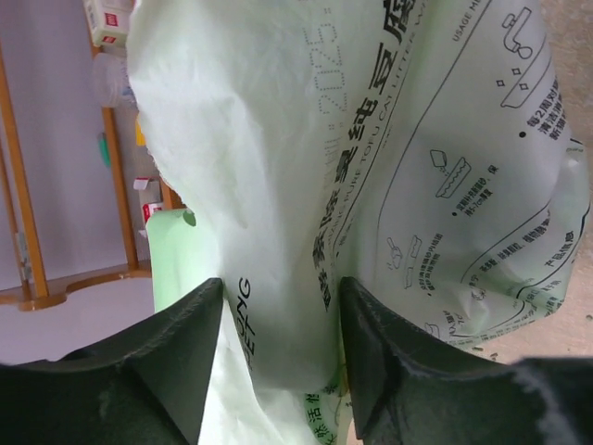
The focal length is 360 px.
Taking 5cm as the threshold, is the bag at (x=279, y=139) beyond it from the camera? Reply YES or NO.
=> YES
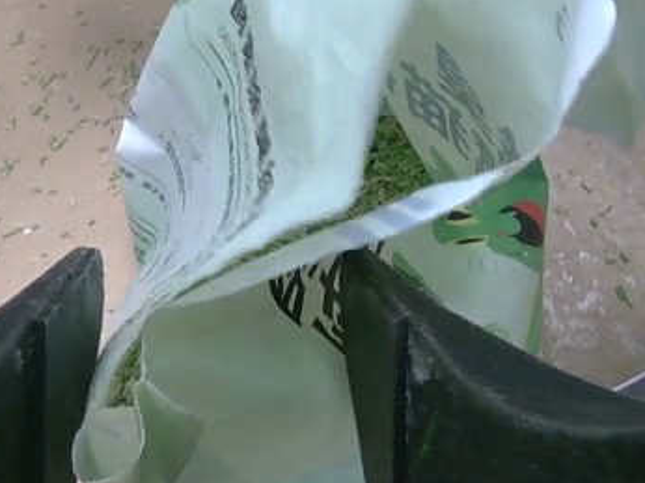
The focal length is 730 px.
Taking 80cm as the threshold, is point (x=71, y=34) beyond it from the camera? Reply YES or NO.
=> NO
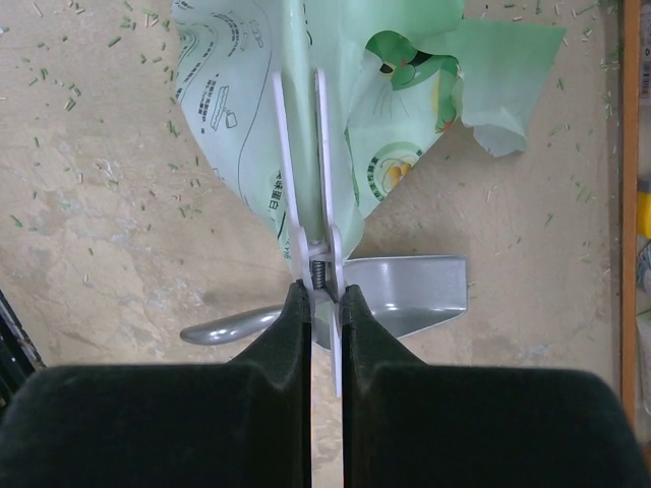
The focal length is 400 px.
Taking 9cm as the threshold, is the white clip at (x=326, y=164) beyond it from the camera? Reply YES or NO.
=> YES
